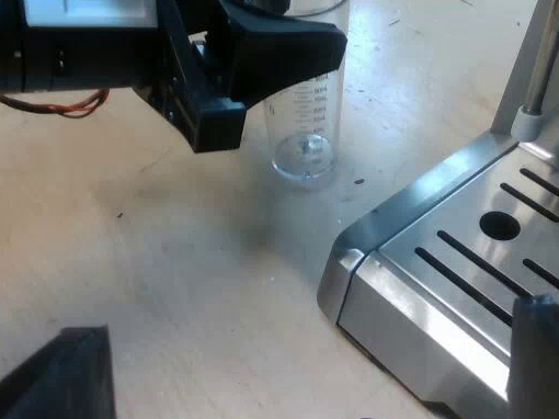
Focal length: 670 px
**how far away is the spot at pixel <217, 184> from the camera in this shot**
Around 42.4 centimeters

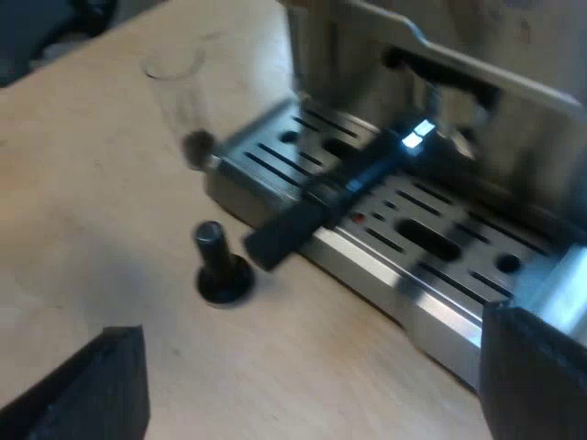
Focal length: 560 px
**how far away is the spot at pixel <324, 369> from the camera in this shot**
Around 42.0 centimeters

